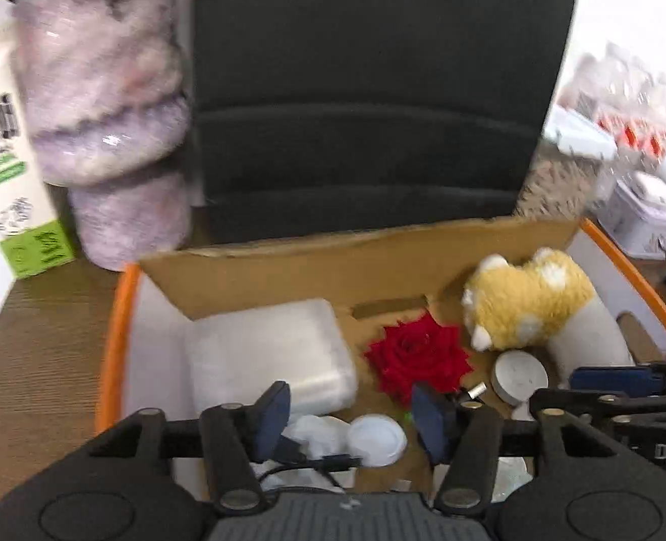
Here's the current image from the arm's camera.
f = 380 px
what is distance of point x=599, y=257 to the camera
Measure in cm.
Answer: 24 cm.
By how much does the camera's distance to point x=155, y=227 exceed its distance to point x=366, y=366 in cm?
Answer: 5 cm.
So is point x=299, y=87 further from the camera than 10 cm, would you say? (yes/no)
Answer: Yes.
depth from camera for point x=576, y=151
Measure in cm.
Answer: 27 cm.
